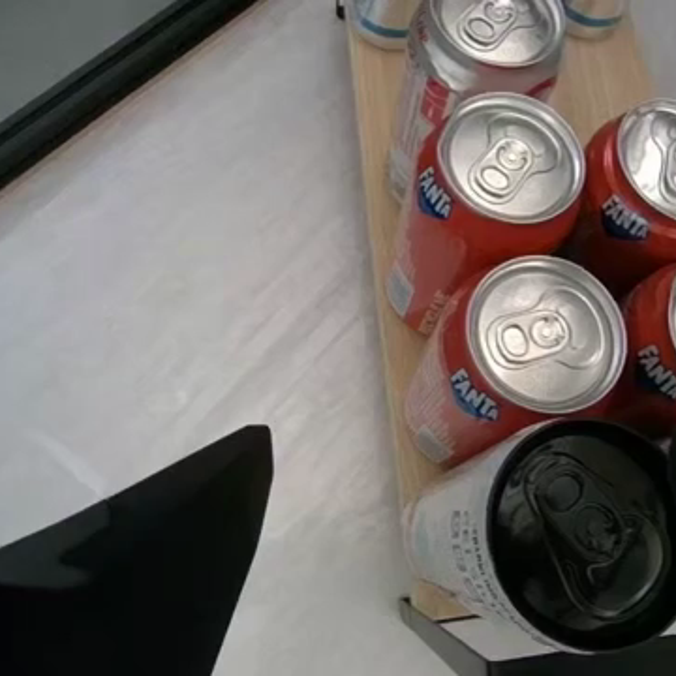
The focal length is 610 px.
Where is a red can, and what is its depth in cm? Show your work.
Pixel: (492, 199)
Opposite edges: (409, 195), (560, 240)
Apparent size = √((560 - 409)² + (240 - 195)²) = 158 px
Physical size ≈ 5.8 cm
Distance from the camera = focal length · physical size / apparent size = 610 · 5.8 / 158 = 22.4 cm
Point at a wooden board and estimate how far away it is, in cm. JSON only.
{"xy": [601, 87], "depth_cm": 39.0}
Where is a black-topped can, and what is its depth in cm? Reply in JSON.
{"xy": [543, 534], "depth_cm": 14.5}
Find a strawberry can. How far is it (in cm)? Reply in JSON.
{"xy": [522, 355], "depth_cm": 19.3}
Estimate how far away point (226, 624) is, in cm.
8.9
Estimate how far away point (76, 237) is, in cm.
35.2
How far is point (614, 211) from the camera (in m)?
0.227
